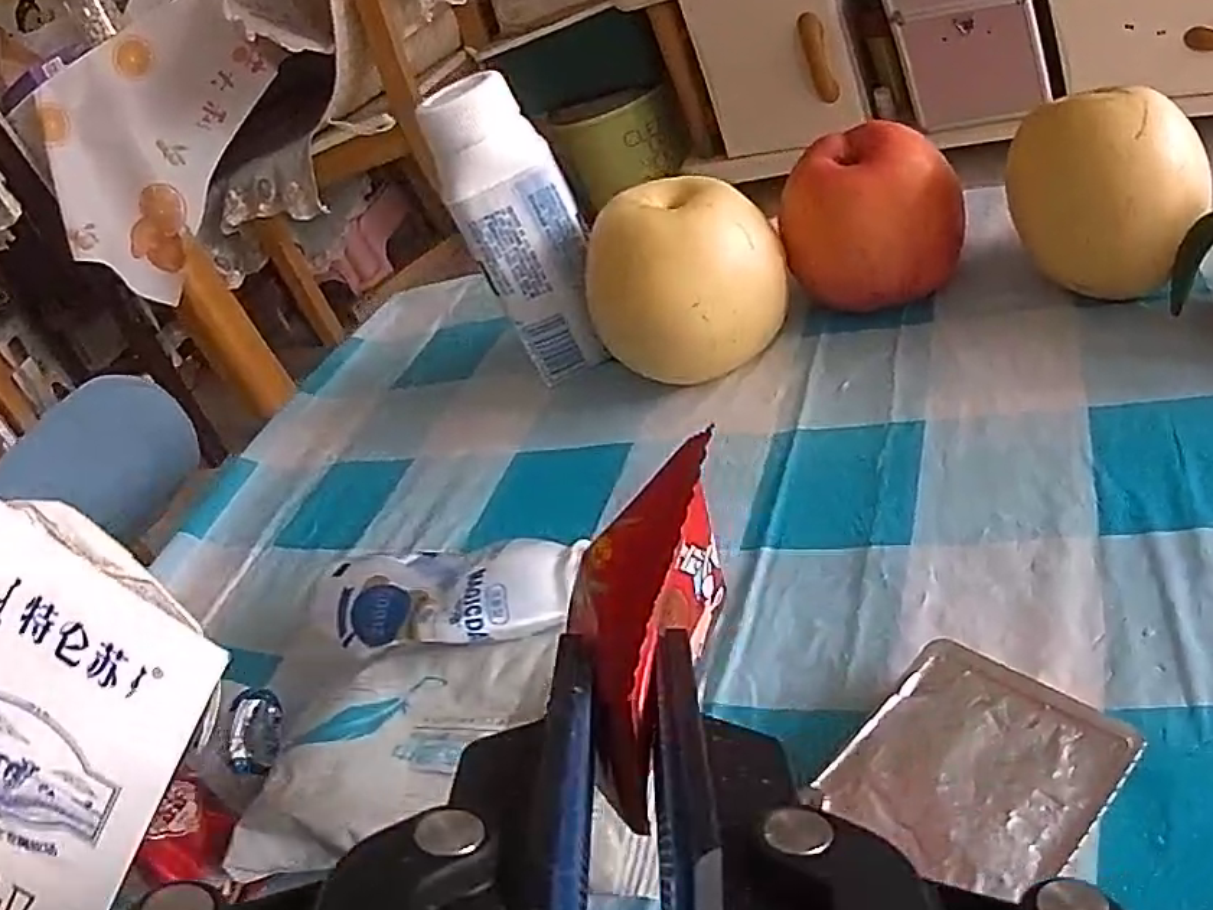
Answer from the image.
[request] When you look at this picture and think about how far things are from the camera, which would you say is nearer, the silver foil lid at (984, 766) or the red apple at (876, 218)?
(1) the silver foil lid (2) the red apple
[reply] (1) the silver foil lid
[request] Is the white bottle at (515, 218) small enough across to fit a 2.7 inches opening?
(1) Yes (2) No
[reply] (1) Yes
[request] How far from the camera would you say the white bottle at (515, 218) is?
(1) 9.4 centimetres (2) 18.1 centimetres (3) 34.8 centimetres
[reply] (3) 34.8 centimetres
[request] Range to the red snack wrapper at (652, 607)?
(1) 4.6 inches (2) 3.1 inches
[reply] (1) 4.6 inches
